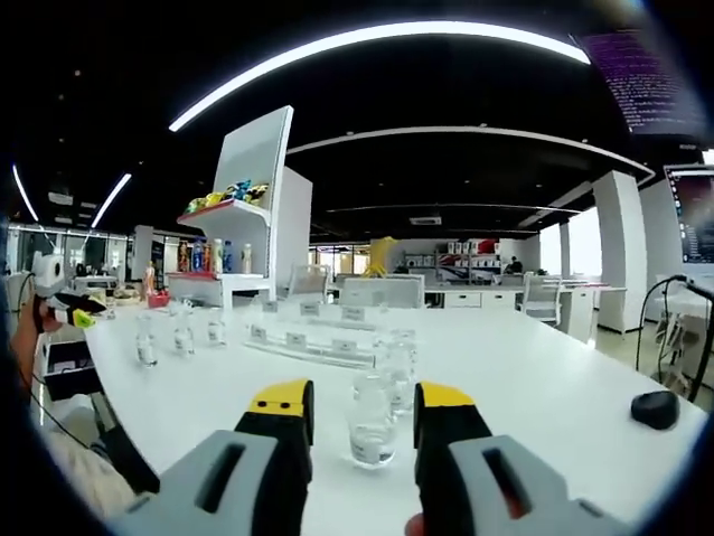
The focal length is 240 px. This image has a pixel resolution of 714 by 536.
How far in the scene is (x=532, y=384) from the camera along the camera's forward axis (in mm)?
273

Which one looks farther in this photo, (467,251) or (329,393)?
(467,251)

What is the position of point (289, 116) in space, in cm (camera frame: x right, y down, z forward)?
(-48.4, -105.5, 136.1)

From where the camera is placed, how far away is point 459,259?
5615mm

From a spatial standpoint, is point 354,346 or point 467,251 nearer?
point 354,346

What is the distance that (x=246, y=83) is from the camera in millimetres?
1423

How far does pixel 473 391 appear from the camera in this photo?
30.0 cm

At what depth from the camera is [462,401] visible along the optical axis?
0.258ft

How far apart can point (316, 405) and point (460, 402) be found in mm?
269

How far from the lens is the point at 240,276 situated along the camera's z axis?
43.18 inches

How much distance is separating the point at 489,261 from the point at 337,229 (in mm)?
4000

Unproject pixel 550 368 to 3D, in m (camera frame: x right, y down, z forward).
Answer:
(0.368, 0.195, 0.309)

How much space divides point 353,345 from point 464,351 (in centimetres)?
27.0

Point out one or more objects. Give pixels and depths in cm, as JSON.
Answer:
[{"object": "reagent rack", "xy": [307, 341], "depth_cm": 47.9}, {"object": "reagent bottles", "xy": [372, 423], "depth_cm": 17.7}]

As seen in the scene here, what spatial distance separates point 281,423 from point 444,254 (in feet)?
20.039

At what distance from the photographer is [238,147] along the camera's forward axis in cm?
148.5

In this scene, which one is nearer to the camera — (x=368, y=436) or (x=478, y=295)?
(x=368, y=436)

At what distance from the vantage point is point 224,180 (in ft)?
4.977
